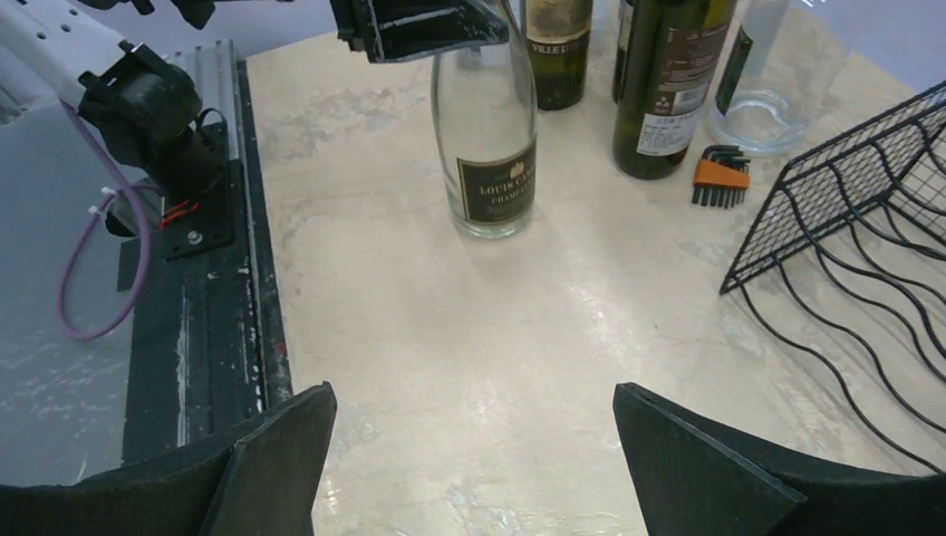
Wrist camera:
compared to the gold-and-dark label at (498,183), the white label at (668,131) is more to the right in this shot.
The sideways direction that takes the gripper toward the green bottle at (562,38) is right.
In image terms, the vertical direction the green bottle at (562,38) must move to reach the gold-and-dark label at (498,183) is down.
